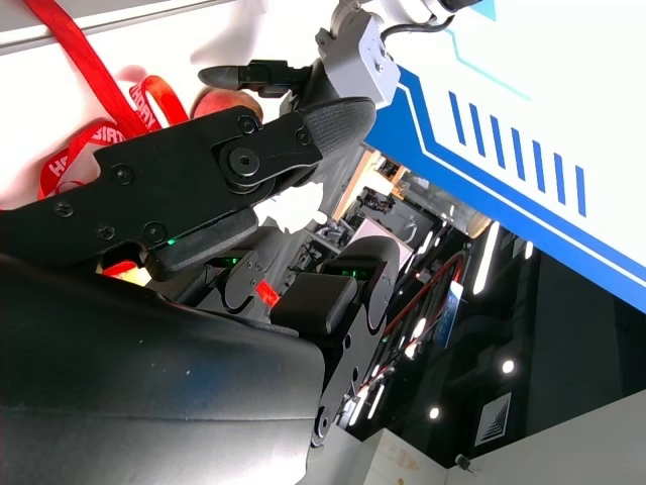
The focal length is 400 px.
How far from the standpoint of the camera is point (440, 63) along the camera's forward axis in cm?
97.0

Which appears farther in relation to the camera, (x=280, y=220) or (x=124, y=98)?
(x=280, y=220)

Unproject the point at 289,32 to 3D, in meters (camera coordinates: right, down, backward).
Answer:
(-0.043, -0.248, -0.463)

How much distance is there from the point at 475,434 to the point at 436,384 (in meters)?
0.754

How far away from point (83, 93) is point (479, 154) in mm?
999

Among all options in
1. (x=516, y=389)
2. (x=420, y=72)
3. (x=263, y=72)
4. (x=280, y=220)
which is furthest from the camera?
(x=516, y=389)

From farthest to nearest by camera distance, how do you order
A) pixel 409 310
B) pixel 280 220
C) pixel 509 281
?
pixel 409 310, pixel 509 281, pixel 280 220

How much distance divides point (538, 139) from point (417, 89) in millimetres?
326

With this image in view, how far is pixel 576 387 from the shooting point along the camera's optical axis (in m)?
2.290

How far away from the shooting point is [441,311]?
12.759ft

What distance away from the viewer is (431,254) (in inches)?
194.80

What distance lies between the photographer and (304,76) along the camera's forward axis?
378 mm

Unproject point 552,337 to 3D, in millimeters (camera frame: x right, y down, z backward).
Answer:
(1554, 634, -2704)

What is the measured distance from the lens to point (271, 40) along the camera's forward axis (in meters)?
0.436

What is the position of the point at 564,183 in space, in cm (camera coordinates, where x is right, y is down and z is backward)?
(59.9, -15.5, -99.0)

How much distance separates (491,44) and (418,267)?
421.3cm

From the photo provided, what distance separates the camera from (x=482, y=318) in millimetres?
3535

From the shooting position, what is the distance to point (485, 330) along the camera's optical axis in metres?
3.396

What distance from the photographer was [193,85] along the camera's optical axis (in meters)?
0.353

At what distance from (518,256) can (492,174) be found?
2.985 meters

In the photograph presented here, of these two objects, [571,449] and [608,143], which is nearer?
[608,143]

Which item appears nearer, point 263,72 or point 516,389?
point 263,72

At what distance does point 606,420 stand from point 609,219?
111.0cm
